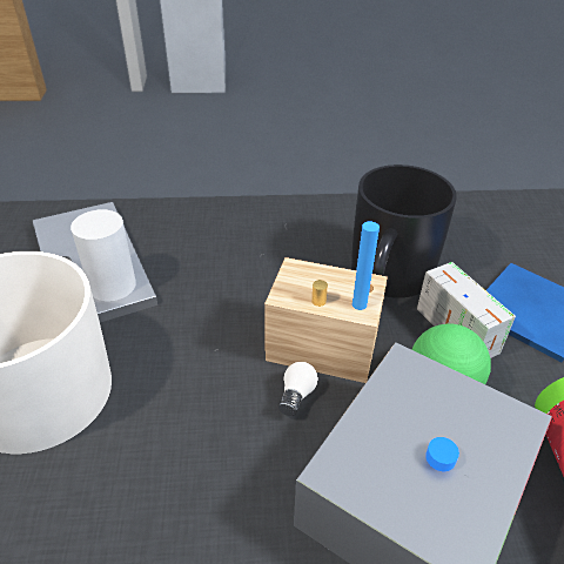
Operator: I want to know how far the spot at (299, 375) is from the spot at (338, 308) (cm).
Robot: 5.6
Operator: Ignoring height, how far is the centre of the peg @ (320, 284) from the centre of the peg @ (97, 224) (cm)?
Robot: 18.7
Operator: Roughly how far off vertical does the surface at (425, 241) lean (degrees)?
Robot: 1
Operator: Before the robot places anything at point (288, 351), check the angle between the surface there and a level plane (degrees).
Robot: 90
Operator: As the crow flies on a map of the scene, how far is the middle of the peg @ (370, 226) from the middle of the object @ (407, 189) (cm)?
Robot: 12.2
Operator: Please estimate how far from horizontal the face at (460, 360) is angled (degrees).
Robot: 36
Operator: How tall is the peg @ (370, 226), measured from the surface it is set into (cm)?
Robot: 6.9
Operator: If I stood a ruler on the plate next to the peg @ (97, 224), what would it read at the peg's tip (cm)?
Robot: 6.5
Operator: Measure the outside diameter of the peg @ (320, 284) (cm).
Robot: 1.1
